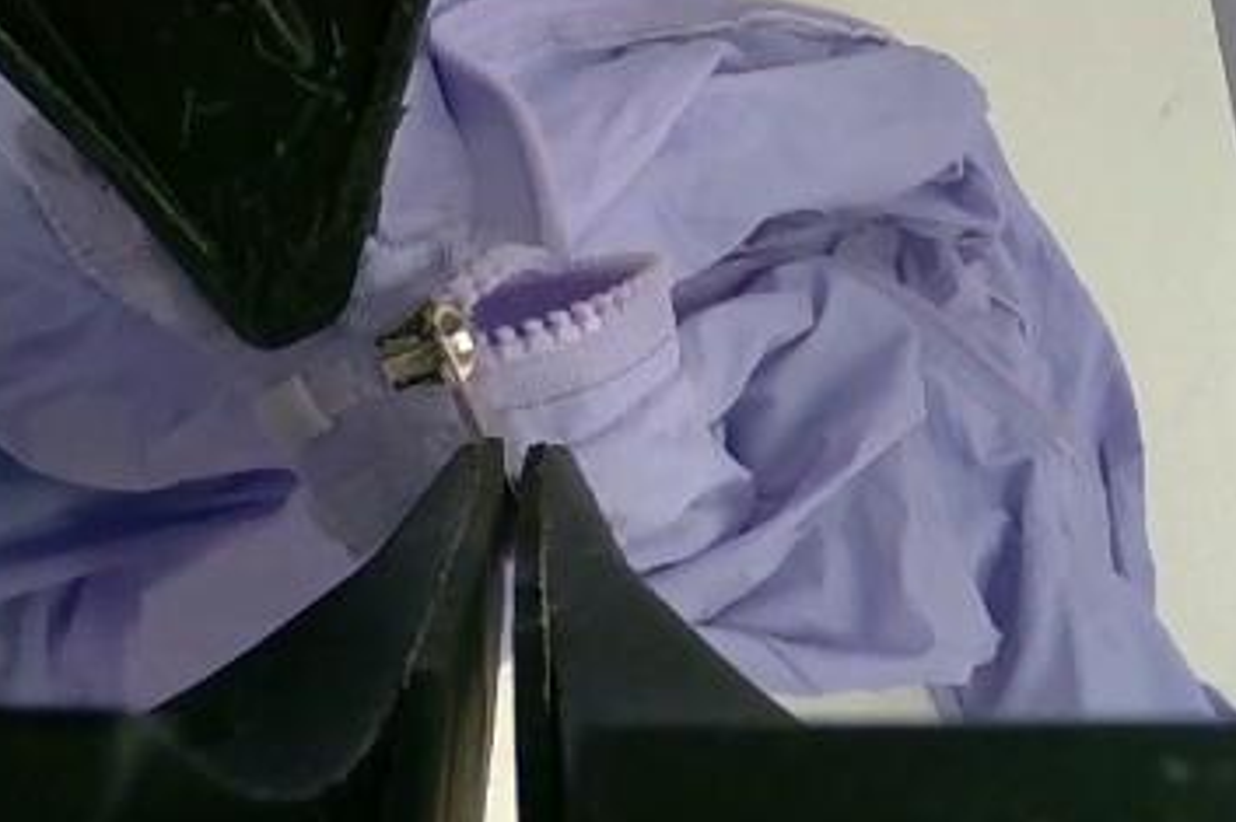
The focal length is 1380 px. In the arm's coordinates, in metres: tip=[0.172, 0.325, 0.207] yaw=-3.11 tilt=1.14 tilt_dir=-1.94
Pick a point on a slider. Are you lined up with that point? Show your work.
Slider: pixel (425, 355)
Going straight down, the gripper lands at: (369, 467)
Gap right in the image: about -0.003 m
Gap up in the image: about 0.013 m
Image right, in the arm's axes = (cos(yaw), sin(yaw)) = (cos(-3.11), sin(-3.11)) = (-1.000, -0.032)
Image up, in the arm's axes = (-sin(yaw), cos(yaw)) = (0.032, -1.000)
Move = gap right * image right + gap up * image up = -0.003 * (-1.000, -0.032) + 0.013 * (0.032, -1.000) = (0.003, -0.013) m
Goal = tip + move = (0.172, 0.325) + (0.003, -0.013) = (0.175, 0.312) m
Length of the move = sqrt(0.003^2 + (-0.013)^2) = 0.013 m
Lined up (within 0.02 m)? 0.013 < 0.02, so yes
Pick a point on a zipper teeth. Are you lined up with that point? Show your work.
Zipper teeth: pixel (565, 320)
Going straight down, the gripper lands at: (369, 467)
Gap right in the image: about 0.012 m
Gap up in the image: about 0.018 m
Image right, in the arm's axes = (cos(yaw), sin(yaw)) = (cos(-3.11), sin(-3.11)) = (-1.000, -0.032)
Image up, in the arm's axes = (-sin(yaw), cos(yaw)) = (0.032, -1.000)
Move = gap right * image right + gap up * image up = 0.012 * (-1.000, -0.032) + 0.018 * (0.032, -1.000) = (-0.011, -0.018) m
Goal = tip + move = (0.172, 0.325) + (-0.011, -0.018) = (0.161, 0.307) m
Length of the move = sqrt((-0.011)^2 + (-0.018)^2) = 0.021 m
Lined up (within 0.02 m)? 0.021 >= 0.02, so no
